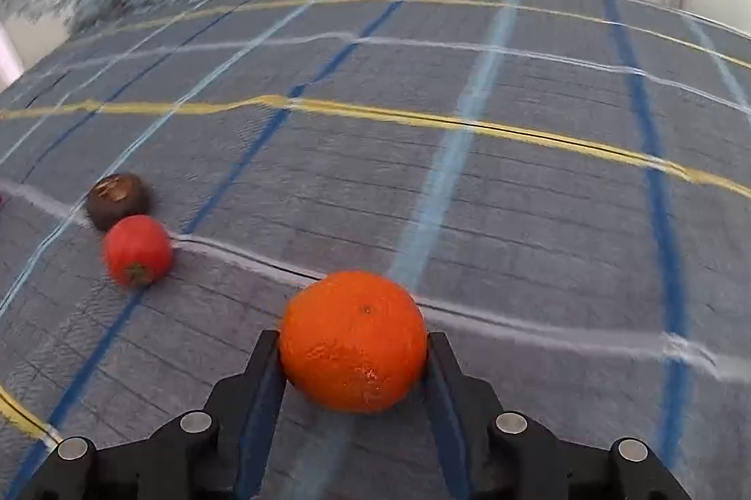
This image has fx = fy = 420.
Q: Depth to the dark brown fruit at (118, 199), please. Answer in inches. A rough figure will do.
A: Somewhere near 7 in.
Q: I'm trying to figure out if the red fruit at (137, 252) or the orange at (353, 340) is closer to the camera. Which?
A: The orange, I think.
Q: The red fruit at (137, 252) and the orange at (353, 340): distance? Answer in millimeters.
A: I get 106 mm.
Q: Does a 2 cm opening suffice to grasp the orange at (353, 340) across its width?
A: No.
